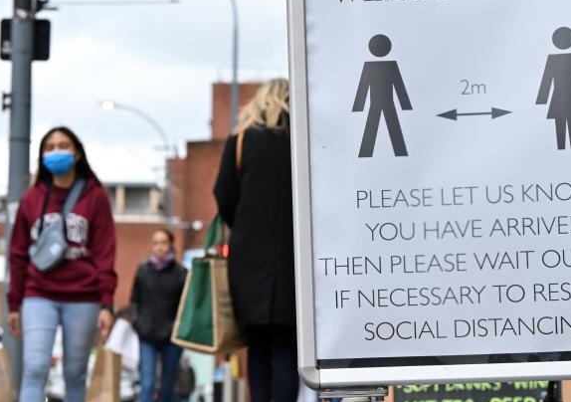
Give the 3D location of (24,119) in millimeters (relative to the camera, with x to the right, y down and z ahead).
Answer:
(-2105, -654, 14590)

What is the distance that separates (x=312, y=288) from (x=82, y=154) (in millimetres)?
5758

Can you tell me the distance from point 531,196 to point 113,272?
5.69 metres

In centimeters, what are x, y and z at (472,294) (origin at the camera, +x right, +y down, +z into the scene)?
(52, 26, 501)

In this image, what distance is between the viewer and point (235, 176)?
30.6ft

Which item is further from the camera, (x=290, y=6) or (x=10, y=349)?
(x=10, y=349)

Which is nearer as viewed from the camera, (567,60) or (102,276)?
(567,60)

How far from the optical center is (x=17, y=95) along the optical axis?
14559 millimetres

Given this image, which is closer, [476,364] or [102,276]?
[476,364]

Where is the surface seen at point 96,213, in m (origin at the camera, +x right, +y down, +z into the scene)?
(-1.10, 0.07, 10.53)

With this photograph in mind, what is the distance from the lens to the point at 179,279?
1592cm

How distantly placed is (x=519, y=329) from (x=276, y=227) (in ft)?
14.0

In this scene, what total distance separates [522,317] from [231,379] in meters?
22.5

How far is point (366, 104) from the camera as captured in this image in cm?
510

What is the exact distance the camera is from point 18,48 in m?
14.6

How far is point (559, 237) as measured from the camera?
5006mm

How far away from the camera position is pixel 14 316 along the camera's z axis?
35.0 feet

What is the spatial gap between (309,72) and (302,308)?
0.67 metres

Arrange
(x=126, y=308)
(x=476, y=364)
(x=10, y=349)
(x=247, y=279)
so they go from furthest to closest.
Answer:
(x=126, y=308) → (x=10, y=349) → (x=247, y=279) → (x=476, y=364)

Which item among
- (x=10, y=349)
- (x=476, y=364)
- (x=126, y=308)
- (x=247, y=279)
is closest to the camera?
(x=476, y=364)

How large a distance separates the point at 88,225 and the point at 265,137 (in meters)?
1.63

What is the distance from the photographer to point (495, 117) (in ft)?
16.6

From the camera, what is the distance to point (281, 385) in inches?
363
